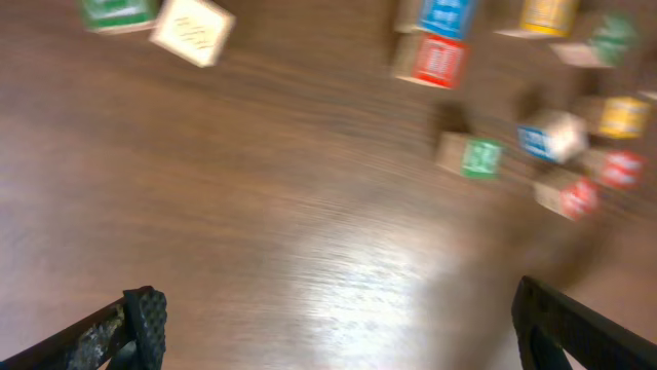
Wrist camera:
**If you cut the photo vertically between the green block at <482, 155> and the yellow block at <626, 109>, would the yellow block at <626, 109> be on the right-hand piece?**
yes

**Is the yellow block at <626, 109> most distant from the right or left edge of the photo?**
left

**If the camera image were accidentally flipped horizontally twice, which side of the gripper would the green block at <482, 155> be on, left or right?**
right

